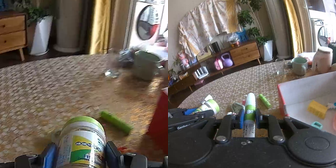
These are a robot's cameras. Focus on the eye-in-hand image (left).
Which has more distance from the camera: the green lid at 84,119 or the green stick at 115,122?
green stick
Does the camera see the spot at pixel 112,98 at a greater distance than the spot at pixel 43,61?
No.
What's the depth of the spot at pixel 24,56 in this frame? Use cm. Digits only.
173.2
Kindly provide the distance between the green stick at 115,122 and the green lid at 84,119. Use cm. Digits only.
22.7
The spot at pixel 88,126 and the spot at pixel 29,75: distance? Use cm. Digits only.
41.7
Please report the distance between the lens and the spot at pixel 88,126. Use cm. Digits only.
14.9
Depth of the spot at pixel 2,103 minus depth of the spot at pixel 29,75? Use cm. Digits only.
-12.1
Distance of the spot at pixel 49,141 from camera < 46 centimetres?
Yes.
